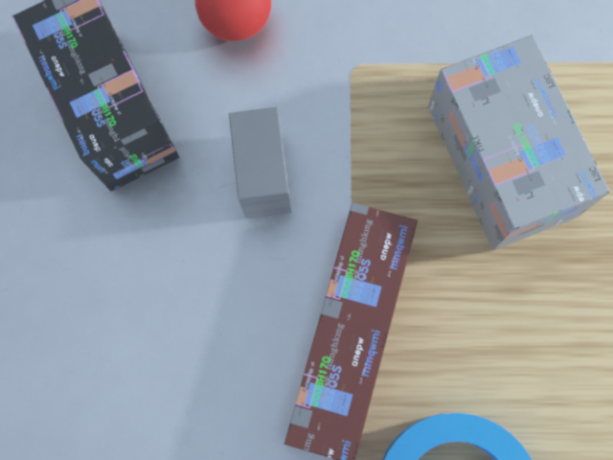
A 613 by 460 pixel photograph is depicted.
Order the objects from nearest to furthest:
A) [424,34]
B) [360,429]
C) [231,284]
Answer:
[360,429]
[231,284]
[424,34]

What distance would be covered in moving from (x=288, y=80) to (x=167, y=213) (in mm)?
146

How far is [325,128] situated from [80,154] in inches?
7.71

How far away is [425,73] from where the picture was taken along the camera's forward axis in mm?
670

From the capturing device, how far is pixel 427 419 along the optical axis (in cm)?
58.6

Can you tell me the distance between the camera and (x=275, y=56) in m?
0.68

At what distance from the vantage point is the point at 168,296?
635 mm

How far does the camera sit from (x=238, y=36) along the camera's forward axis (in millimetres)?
651

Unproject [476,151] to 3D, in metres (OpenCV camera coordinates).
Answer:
(0.120, -0.055, 0.581)

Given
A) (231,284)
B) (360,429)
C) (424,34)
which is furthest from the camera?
(424,34)

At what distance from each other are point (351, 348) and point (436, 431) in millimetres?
84

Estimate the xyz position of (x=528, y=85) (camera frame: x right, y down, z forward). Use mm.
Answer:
(158, -102, 587)

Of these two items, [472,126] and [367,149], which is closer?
[472,126]

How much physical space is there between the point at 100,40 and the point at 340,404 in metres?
0.31

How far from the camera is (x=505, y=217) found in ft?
1.88

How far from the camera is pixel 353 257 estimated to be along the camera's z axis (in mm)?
598

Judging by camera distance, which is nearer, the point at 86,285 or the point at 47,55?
the point at 47,55

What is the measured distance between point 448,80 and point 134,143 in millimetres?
229

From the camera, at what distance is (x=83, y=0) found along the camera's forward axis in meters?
0.60

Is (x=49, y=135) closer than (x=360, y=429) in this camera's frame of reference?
No

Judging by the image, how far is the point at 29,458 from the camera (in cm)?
61.0

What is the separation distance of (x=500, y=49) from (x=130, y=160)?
28.2cm

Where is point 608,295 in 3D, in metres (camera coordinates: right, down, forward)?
(0.229, 0.050, 0.627)
